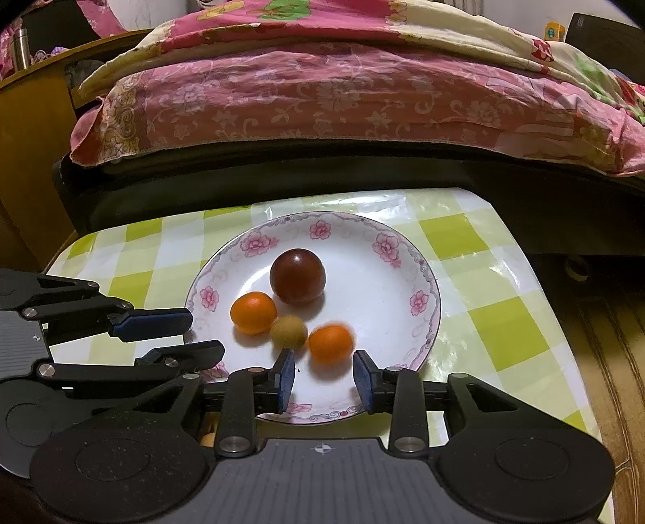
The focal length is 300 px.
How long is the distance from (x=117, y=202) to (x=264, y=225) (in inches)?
9.45

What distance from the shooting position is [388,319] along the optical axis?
21.3 centimetres

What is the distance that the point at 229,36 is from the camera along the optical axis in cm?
24.1

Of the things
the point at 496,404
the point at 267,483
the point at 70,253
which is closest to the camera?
the point at 267,483

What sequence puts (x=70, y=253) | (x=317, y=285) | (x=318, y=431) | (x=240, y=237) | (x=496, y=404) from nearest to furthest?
(x=496, y=404)
(x=318, y=431)
(x=317, y=285)
(x=240, y=237)
(x=70, y=253)

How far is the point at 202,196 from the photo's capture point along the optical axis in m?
0.327

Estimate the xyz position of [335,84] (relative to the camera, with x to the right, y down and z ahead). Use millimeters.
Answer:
(12, -202, 254)

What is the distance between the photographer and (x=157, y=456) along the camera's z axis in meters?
0.045

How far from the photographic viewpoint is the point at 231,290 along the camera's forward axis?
240mm

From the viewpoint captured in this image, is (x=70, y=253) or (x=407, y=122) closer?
(x=407, y=122)

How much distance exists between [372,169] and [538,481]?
1.052 feet

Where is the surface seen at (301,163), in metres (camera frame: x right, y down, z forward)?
(-0.025, -0.131, 0.306)

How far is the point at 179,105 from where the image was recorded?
26.2 cm

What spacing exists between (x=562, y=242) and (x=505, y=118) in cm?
24.2

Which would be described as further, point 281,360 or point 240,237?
point 240,237

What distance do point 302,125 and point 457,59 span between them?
0.201 metres

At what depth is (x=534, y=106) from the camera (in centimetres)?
23.9

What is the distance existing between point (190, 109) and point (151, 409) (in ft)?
1.042

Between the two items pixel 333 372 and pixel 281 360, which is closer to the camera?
pixel 281 360

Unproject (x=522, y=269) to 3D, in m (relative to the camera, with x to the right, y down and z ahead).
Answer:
(0.188, -0.014, 0.238)

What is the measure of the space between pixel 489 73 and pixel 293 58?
0.223m

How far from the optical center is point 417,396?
0.266 ft

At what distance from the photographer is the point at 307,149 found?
0.303m
